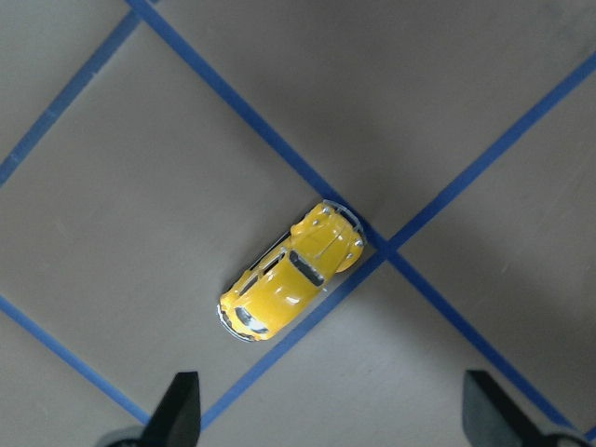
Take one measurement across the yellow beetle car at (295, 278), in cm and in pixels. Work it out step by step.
True size ≈ 4.8 cm
Edge pixels: (269, 249), (313, 297)
Size in pixels = √((313 − 269)² + (297 − 249)²) = 65 px
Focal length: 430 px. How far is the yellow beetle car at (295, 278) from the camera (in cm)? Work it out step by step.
Distance = focal length × true size ÷ size in pixels = 430 × 4.8 ÷ 65 = 31.8 cm
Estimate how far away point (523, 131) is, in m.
0.305
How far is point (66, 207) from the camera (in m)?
0.318
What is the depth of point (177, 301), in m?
0.336
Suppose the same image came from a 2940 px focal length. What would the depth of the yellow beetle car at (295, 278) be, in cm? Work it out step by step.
Distance = focal length × true size ÷ size in pixels = 2940 × 4.8 ÷ 65 = 217.1 cm
